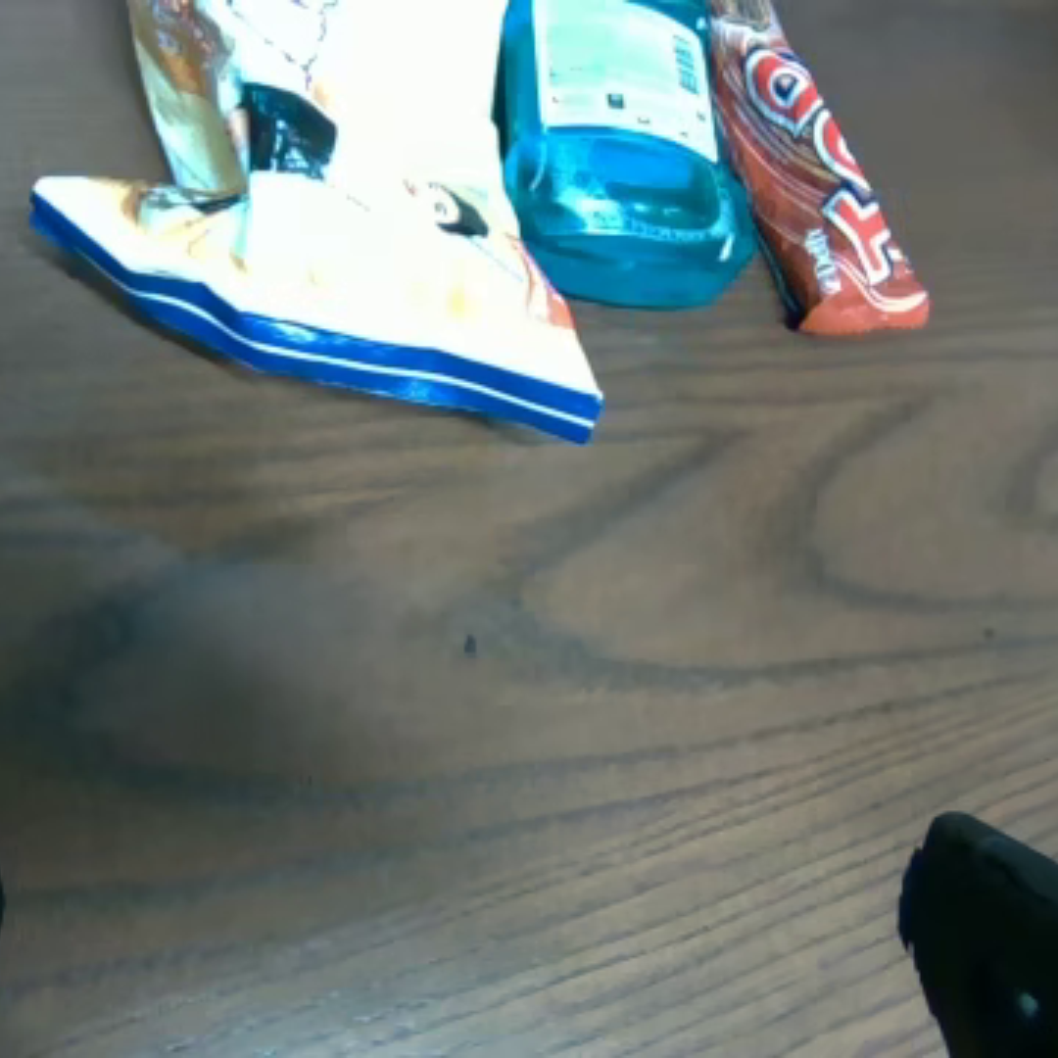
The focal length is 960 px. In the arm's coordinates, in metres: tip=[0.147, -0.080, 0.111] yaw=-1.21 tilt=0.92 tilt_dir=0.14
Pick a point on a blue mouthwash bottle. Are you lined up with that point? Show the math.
Blue mouthwash bottle: pixel (627, 192)
Going straight down, the gripper lands at: (278, 923)
Gap right in the image ≈ 0.077 m
Gap up in the image ≈ 0.192 m
Image right, in the arm's axes = (cos(yaw), sin(yaw)) = (cos(-1.21), sin(-1.21)) = (0.353, -0.936)
Image up, in the arm's axes = (-sin(yaw), cos(yaw)) = (0.936, 0.353)
Move = gap right · image right + gap up · image up = 0.077 · (0.353, -0.936) + 0.192 · (0.936, 0.353) = (0.207, -0.004) m
New position = tip + move = (0.147, -0.080) + (0.207, -0.004) = (0.354, -0.084) m
Length of the move = √(0.207² + (-0.004)²) = 0.207 m
Lined up (within 0.02 m)? 0.207 ≥ 0.02, so no
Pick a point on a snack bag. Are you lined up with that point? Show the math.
Snack bag: pixel (318, 254)
Going straight down, the gripper lands at: (278, 923)
Gap right in the image ≈ -0.009 m (measured in the arm's xy plane; from this camera angle, the point appears right of the landing spot)
Gap up in the image ≈ 0.141 m
Image right, in the arm's axes = (cos(yaw), sin(yaw)) = (cos(-1.21), sin(-1.21)) = (0.353, -0.936)
Image up, in the arm's axes = (-sin(yaw), cos(yaw)) = (0.936, 0.353)
Move = gap right · image right + gap up · image up = -0.009 · (0.353, -0.936) + 0.141 · (0.936, 0.353) = (0.129, 0.058) m
New position = tip + move = (0.147, -0.080) + (0.129, 0.058) = (0.276, -0.022) m
Length of the move = √(0.129² + 0.058²) = 0.141 m
Lined up (within 0.02 m)? 0.141 ≥ 0.02, so no
